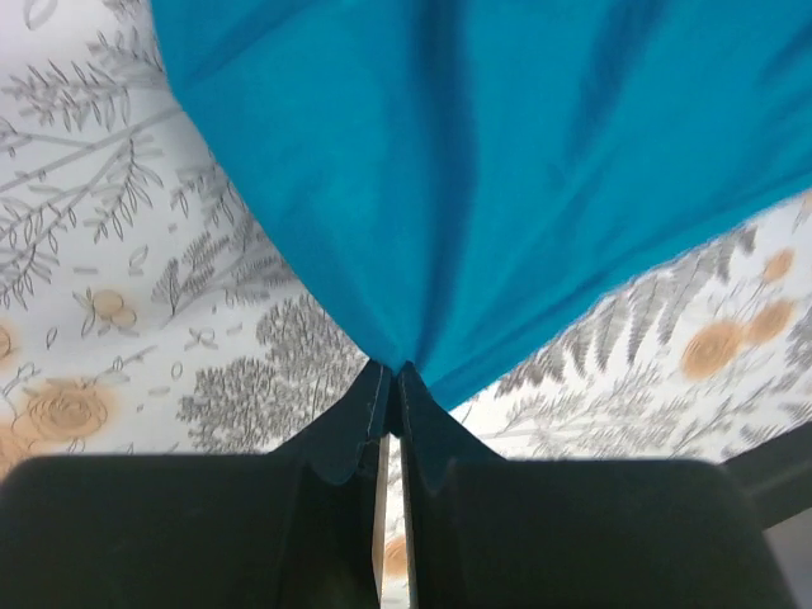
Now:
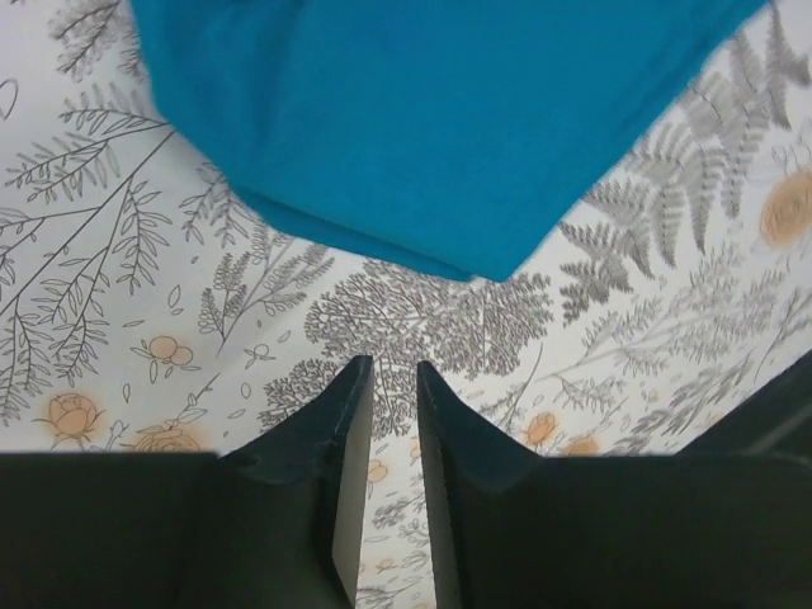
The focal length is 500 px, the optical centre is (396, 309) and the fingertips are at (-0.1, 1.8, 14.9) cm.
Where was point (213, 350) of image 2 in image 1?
[159, 322]
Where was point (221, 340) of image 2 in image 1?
[170, 314]
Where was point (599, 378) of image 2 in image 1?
[511, 453]
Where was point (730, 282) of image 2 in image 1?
[645, 398]
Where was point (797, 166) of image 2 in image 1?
[724, 315]
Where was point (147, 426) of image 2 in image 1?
[60, 378]
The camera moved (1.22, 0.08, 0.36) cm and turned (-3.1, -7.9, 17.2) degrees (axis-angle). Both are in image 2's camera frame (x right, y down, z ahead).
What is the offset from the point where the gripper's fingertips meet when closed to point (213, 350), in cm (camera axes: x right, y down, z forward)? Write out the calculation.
Same point in image 1: (159, 322)
Lens distortion: small
Corrected for the turn = (159, 322) rotated by (3.1, 7.9, -17.2) degrees = (248, 351)
Parallax in x = 248 - 213 = 35 px
Pixels from centre = 248 - 396 = -148 px
Depth = (focal length * move right - pixels from centre * move ahead) / parallax = (500 * 1.22 - (-148) * 0.36) / 35 = (610 - (-53.28)) / 35 = 663.28 / 35 = 19.0 cm
Right of the camera = (x - centre x) * depth / focal length = (213 - 396) * 19.0 / 500 = -7.0 cm
Down from the camera = (y - centre y) * depth / focal length = (350 - 309) * 19.0 / 500 = 1.6 cm
From the fingertips = (right, down, depth) - fingertips = (-7.0, 1.6, 19.0) - (-0.1, 1.8, 14.9) = (-6.9, -0.2, 4.1) cm
Is that point where the fingertips would close? no
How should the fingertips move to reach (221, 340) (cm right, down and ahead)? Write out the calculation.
Same point in image 1: (170, 314)
Lens distortion: small
Corrected for the turn = (170, 314) rotated by (3.1, 7.9, -17.2) degrees = (255, 341)
Parallax in x = 255 - 221 = 34 px
Pixels from centre = 255 - 396 = -141 px
Depth = (focal length * move right - pixels from centre * move ahead) / parallax = (500 * 1.22 - (-141) * 0.36) / 34 = (610 - (-50.76)) / 34 = 660.76 / 34 = 19.4 cm
Right of the camera = (x - centre x) * depth / focal length = (221 - 396) * 19.4 / 500 = -6.8 cm
Down from the camera = (y - centre y) * depth / focal length = (340 - 309) * 19.4 / 500 = 1.2 cm
From the fingertips = (right, down, depth) - fingertips = (-6.8, 1.2, 19.4) - (-0.1, 1.8, 14.9) = (-6.7, -0.6, 4.5) cm
Is that point where the fingertips would close? no
